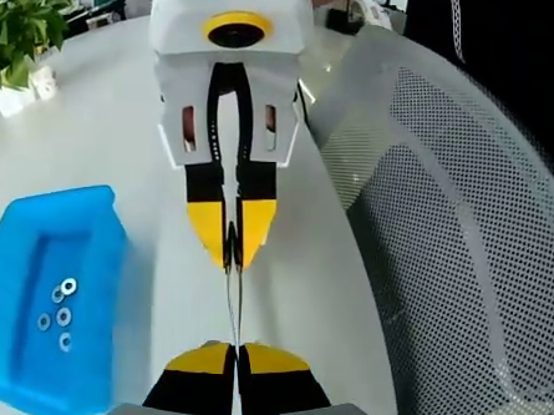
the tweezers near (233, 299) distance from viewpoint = 18 cm
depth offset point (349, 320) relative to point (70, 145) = -10 cm
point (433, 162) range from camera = 21 cm
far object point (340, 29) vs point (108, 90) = Point (340, 29)
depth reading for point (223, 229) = 15 cm
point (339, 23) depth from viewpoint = 372 cm
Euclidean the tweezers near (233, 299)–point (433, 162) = 21 cm
